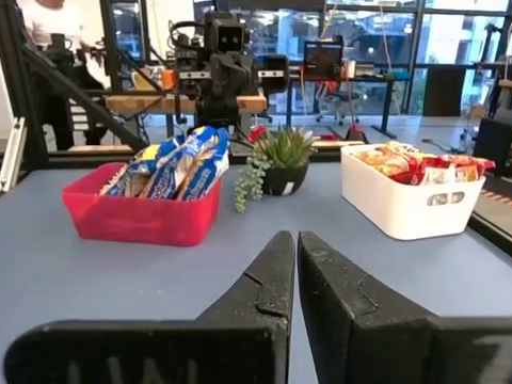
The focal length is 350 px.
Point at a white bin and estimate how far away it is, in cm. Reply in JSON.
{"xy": [411, 203], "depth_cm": 45.2}
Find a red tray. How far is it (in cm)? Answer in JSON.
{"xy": [143, 218], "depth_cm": 43.7}
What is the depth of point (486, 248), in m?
0.459
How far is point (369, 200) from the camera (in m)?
0.509
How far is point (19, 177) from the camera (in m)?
0.644
